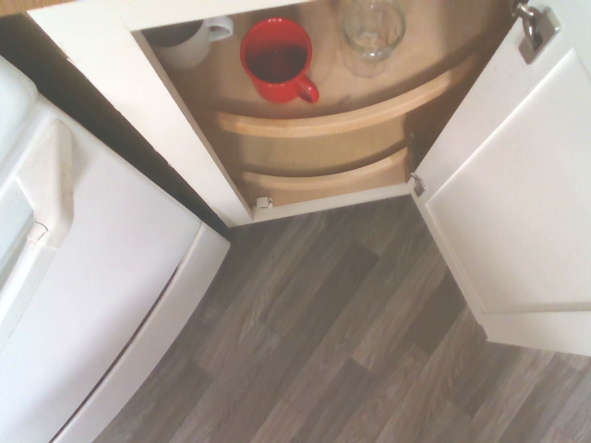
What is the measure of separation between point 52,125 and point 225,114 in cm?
30.2

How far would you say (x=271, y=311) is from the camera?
114.6 cm

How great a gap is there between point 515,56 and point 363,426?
810 mm

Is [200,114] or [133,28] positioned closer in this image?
[133,28]

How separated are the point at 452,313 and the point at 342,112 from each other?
556 mm

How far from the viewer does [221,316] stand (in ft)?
3.766

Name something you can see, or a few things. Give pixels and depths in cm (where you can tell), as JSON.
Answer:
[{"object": "glass", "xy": [372, 28]}, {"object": "red mug", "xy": [277, 57], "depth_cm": 75.6}]

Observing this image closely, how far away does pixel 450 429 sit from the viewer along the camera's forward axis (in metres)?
1.095

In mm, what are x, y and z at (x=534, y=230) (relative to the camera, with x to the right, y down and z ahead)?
(274, 16, 652)

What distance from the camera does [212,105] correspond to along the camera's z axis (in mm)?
772

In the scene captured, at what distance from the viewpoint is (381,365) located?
3.675 feet

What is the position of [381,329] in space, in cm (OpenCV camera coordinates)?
(17.2, 22.9, 113.0)

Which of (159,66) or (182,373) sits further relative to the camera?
(182,373)

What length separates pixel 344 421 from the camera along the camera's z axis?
110.6 cm

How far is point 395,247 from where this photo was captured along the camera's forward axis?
1155 mm

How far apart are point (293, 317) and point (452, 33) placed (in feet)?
2.065

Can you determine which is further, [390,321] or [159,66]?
[390,321]

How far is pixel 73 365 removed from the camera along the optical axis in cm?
72.1
